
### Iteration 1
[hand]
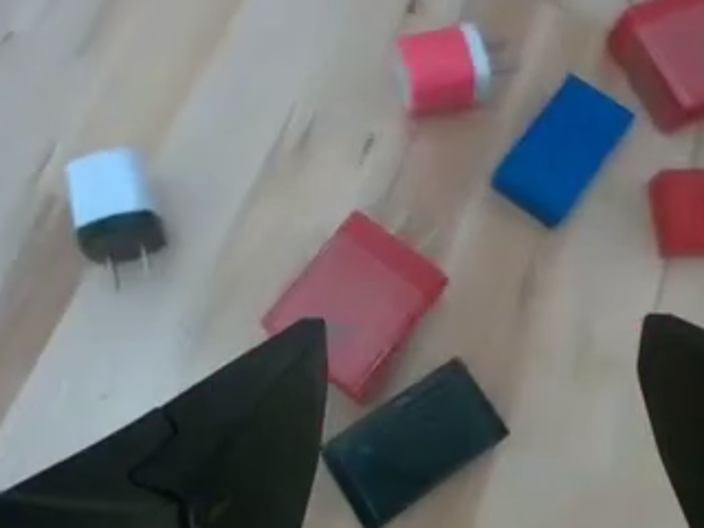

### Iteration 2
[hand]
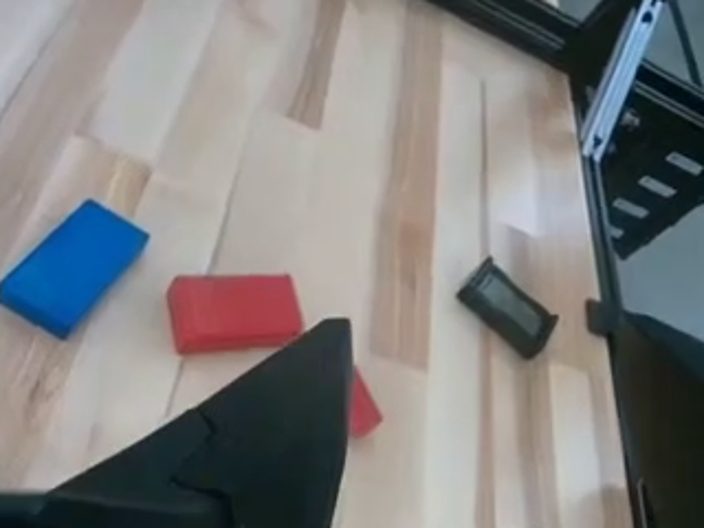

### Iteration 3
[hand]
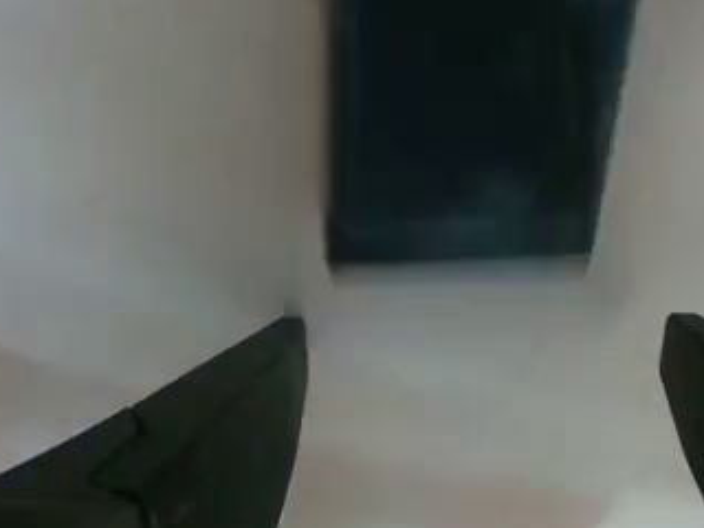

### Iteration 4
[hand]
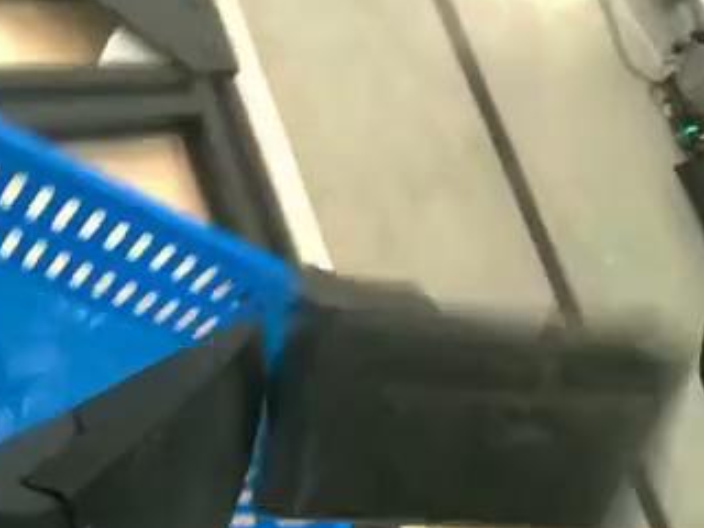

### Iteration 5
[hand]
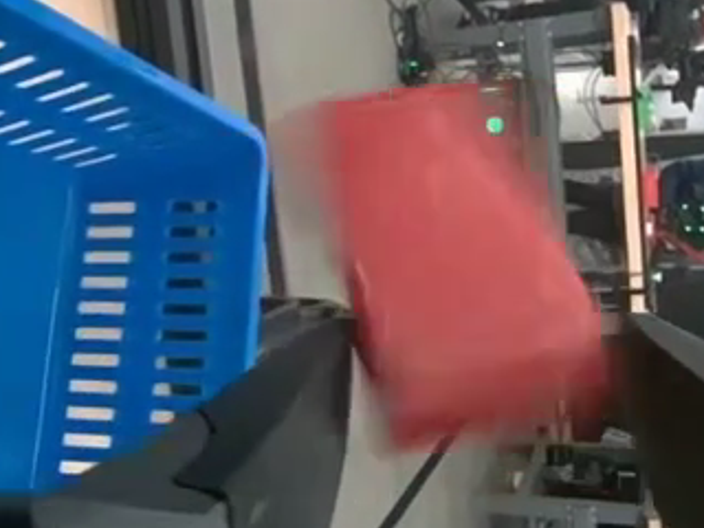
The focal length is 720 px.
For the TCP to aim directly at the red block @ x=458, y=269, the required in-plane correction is 0.6 cm left and 1.1 cm up.
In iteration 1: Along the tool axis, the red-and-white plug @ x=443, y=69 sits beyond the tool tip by 20.4 cm.
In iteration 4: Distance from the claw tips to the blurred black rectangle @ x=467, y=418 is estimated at 1.9 cm.
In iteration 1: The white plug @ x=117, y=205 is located 19.5 cm from the end effector's fingertips.
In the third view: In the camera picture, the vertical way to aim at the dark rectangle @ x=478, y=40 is up.
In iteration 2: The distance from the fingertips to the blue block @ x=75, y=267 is 27.0 cm.
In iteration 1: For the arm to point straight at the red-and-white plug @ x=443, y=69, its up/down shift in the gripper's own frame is 1.4 cm up.
